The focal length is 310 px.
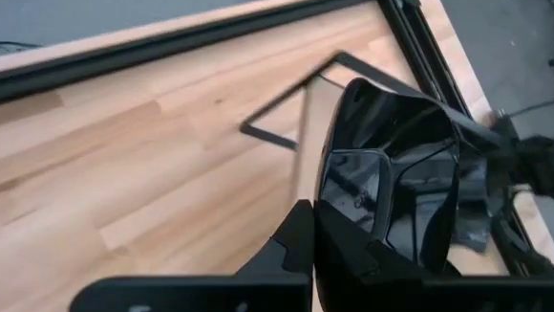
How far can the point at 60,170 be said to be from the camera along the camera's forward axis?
27.4 centimetres

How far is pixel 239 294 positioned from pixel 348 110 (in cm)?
9.9

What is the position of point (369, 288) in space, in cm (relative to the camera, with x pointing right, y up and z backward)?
(1.6, -2.3, -5.3)

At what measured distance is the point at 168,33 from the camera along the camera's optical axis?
33.1 centimetres

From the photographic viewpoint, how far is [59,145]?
0.277 m

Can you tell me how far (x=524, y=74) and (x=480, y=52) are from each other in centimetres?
63.4

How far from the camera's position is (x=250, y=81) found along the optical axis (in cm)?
37.8

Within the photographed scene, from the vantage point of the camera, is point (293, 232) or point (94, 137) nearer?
point (293, 232)

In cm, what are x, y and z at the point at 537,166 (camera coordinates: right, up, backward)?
(38.8, -1.5, -44.4)

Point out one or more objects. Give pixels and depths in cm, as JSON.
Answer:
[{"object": "glossy black squarish mini plate", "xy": [389, 179], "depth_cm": 12.4}]

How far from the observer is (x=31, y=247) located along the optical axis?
0.838 feet

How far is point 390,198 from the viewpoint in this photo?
12.4cm

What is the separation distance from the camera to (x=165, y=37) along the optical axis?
32.9 centimetres

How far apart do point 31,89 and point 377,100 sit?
29.4 cm

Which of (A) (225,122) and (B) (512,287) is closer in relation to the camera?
(B) (512,287)

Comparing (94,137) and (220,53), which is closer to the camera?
(94,137)

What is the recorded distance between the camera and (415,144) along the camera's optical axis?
126mm

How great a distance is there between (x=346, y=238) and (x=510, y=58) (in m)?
3.211
